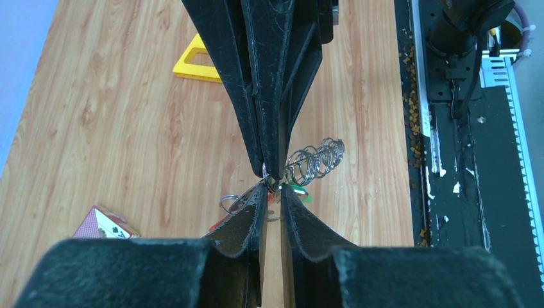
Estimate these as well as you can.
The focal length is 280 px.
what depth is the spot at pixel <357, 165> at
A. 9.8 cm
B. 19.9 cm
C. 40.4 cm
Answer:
C
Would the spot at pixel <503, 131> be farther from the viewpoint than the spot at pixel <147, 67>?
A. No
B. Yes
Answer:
A
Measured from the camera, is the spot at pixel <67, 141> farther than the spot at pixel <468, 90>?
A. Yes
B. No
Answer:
A
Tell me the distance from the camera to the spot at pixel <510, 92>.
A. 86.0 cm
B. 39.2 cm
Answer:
B
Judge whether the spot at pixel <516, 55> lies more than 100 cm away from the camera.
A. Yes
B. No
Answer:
B
